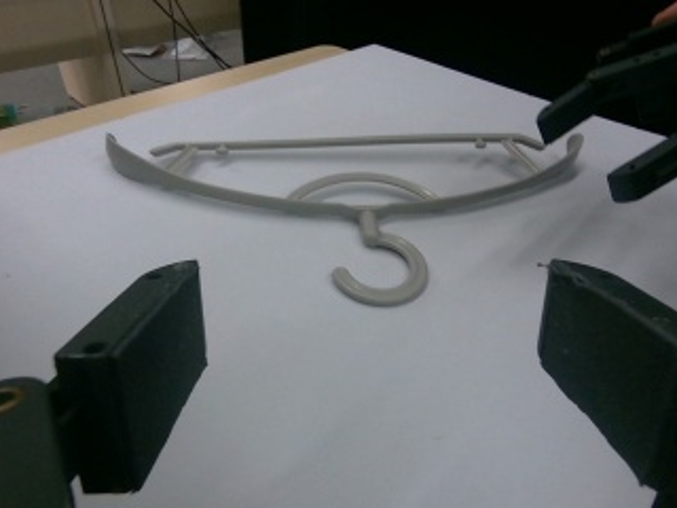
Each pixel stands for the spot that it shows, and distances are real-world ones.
Euclidean distance pixel 34,229 to pixel 646,401	35.5 centimeters.
larger camera distance pixel 75,89 or pixel 328,451	Pixel 75,89.
pixel 646,401 camera depth	7.1 centimeters.
Euclidean distance pixel 362,445 to pixel 303,284	10.9 centimeters.
nearer to lens (pixel 491,339 / pixel 362,445)	Pixel 362,445.
